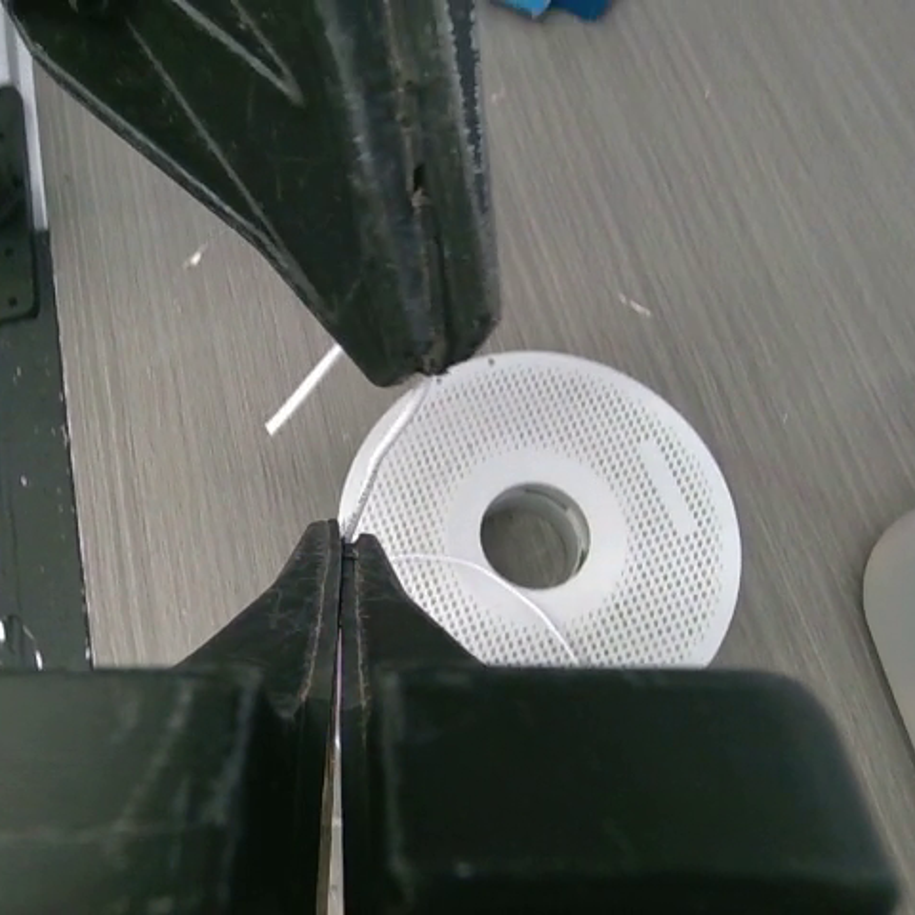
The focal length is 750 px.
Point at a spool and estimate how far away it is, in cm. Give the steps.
Position in the image: (553, 439)
Endpoints: (367, 506), (735, 512)
Apparent size = √((735 - 367)² + (512 - 506)²) = 368 px
True size ≈ 18.3 cm
Depth = focal length × true size / apparent size = 750 × 18.3 / 368 = 37.3 cm
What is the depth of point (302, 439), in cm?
46.7
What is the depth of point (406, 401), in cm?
39.7
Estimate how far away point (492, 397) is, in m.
0.40
